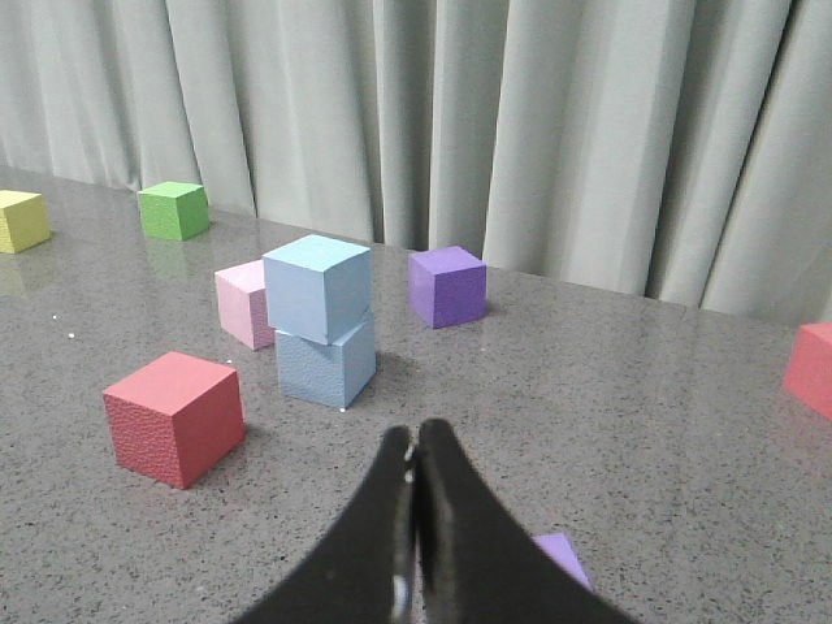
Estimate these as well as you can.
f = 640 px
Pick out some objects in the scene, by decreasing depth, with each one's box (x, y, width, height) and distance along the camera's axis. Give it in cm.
- green cube: [139, 182, 70, 58], 83.4 cm
- purple cube: [408, 247, 78, 82], 62.5 cm
- pink cube: [214, 260, 60, 90], 57.7 cm
- pink cube: [784, 322, 48, 97], 52.6 cm
- light blue cube: [276, 315, 100, 93], 50.0 cm
- light blue cube: [263, 235, 109, 109], 46.5 cm
- pink cube: [104, 352, 140, 137], 40.6 cm

